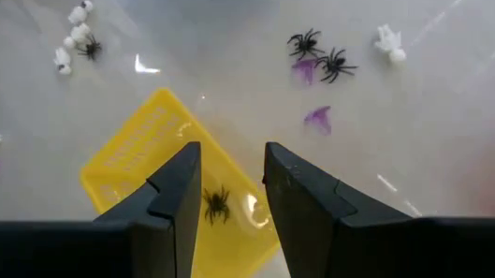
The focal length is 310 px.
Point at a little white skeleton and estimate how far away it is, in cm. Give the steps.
Pixel: (387, 44)
Endpoints: (384, 24), (393, 62)
Span in pixels = sqrt((393 - 384)^2 + (62 - 24)^2) = 39 px
Actual span ≈ 3.4 cm
Distance = focal length * actual span / span in pixels = 310 * 3.4 / 39 = 27.0 cm
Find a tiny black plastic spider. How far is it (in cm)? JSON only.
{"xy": [334, 66], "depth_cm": 26.8}
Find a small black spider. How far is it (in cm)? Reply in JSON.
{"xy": [217, 208], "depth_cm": 27.4}
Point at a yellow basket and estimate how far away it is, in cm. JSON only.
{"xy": [238, 243], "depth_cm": 26.2}
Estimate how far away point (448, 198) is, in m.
0.223
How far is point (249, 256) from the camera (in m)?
0.256
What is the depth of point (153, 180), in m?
0.075
